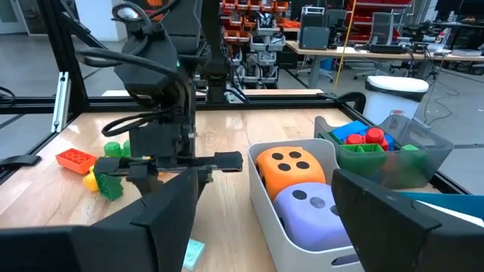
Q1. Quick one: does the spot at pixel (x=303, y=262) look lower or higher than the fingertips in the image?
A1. The spot at pixel (x=303, y=262) is lower in the image.

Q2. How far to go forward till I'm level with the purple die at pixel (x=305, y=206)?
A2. About 12 cm along the axis.

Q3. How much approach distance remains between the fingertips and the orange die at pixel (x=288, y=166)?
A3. Approximately 19 cm.

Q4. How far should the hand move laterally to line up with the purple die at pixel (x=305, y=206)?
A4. It's 5 cm to the right.

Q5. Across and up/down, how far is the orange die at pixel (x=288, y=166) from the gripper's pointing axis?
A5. Aligning the claw with the orange die at pixel (x=288, y=166) in the gripper's frame takes 5 cm to the right and 9 cm down.

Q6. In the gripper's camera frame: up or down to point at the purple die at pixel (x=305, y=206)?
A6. It has to go down to point at the purple die at pixel (x=305, y=206).

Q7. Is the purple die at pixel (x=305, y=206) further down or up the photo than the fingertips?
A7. In the photo, the purple die at pixel (x=305, y=206) appears further down.

